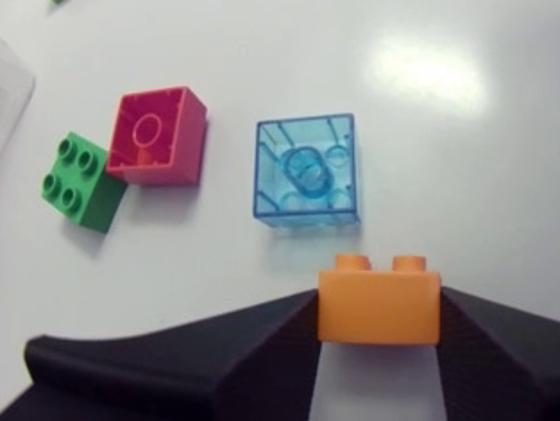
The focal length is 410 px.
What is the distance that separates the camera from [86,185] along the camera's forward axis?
0.498ft

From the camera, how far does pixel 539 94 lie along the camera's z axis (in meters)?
0.127

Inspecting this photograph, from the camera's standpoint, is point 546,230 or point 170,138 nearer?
point 546,230

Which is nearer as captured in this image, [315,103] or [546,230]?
[546,230]

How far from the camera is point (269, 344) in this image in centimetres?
6.5

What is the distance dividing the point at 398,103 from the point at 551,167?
0.205 feet

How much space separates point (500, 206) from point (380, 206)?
0.042 m

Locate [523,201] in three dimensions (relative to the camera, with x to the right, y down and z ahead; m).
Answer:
(0.083, -0.002, 0.121)

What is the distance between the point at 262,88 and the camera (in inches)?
6.29

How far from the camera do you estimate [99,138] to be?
18.0 cm

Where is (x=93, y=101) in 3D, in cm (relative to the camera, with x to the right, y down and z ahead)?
(-9.8, -5.3, 18.8)

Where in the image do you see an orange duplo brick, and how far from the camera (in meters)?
(378, 292), 0.098 meters

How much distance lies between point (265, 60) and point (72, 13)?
0.510 feet

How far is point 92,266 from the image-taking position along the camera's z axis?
0.544 feet

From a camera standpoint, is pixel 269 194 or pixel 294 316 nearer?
pixel 294 316

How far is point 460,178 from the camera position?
0.130 metres

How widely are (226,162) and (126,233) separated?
0.175ft

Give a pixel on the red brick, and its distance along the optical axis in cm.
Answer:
(158,138), 14.3 cm

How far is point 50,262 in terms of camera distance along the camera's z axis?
17.4 centimetres
